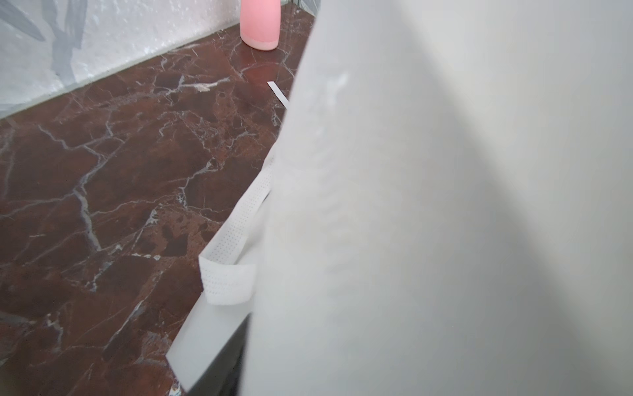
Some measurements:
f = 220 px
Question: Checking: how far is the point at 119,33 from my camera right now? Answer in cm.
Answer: Around 36.3 cm.

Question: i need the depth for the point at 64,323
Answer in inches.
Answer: The camera is 7.8 in from the point at 64,323.

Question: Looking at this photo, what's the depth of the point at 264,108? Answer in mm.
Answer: Around 400 mm.

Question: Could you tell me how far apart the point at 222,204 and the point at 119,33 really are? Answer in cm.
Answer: Looks like 33.6 cm.

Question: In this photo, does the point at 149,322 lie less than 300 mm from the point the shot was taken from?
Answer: yep

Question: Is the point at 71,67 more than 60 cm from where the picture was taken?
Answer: nope

